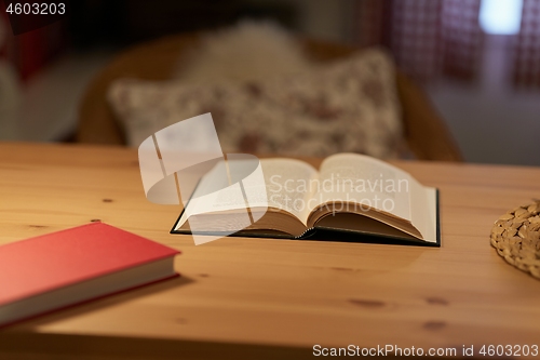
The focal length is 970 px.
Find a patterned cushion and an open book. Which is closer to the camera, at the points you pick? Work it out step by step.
Patterned cushion: at (279, 108), depth: about 172.2 cm
Open book: at (324, 203), depth: about 99.0 cm
Comparison: 99.0 < 172.2
Answer: open book
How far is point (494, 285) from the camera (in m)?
0.92
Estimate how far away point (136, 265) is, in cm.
89.2
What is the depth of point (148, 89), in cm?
167.6
